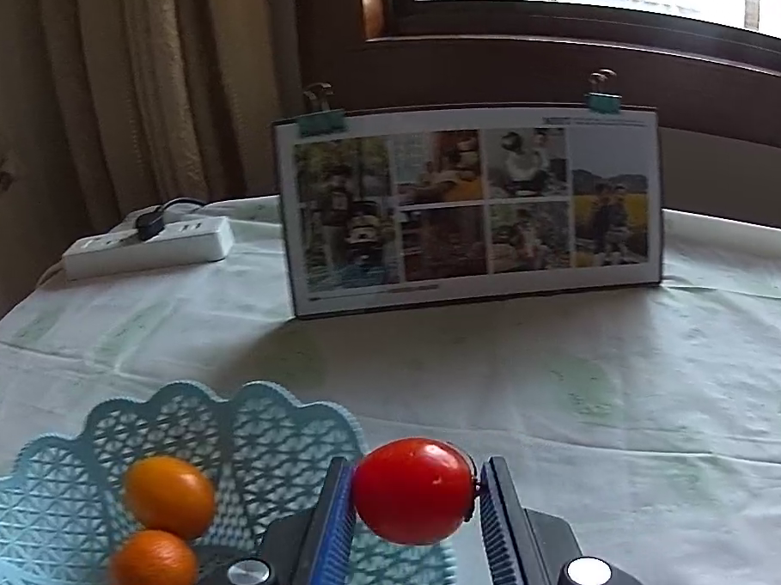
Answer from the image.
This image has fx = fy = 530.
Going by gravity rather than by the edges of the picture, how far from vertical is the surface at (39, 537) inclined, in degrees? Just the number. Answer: 41
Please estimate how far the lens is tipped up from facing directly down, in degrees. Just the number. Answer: 59
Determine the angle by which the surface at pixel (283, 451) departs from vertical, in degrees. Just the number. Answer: 34
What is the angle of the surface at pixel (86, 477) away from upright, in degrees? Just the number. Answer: 37
